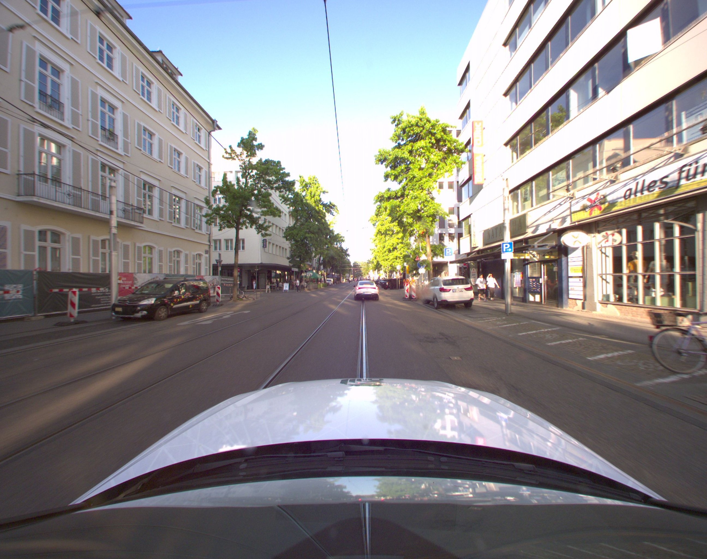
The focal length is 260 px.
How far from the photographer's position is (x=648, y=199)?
26.7 ft

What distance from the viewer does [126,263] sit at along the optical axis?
1564cm

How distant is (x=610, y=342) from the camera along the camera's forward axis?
20.0ft

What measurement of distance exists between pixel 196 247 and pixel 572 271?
2563 cm

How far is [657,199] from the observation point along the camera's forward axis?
789 centimetres

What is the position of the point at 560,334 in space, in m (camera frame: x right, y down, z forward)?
(5.49, 1.51, 7.19)

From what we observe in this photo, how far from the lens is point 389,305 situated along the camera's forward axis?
15622mm

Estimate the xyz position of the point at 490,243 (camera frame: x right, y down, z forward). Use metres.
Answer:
(9.17, -2.38, 18.35)

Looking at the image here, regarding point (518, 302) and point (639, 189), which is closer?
point (639, 189)

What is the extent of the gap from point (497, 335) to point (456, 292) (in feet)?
20.8

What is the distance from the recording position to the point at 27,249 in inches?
435

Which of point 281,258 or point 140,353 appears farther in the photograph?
point 281,258

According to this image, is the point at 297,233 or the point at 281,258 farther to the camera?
the point at 281,258

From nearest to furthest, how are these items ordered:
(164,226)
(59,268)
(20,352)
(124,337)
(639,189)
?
(20,352)
(124,337)
(639,189)
(59,268)
(164,226)

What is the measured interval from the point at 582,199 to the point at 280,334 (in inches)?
492

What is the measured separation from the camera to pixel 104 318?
1147 centimetres

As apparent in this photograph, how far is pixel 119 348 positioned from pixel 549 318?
13.0 metres

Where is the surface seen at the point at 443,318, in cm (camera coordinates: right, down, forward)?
(334, 159, 1042)

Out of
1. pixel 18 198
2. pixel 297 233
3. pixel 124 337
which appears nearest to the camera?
pixel 124 337

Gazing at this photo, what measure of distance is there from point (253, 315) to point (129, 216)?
11.2 m

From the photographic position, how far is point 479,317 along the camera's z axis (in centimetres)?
1050

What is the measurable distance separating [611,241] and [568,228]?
80.7 inches

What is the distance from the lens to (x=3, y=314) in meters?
9.72
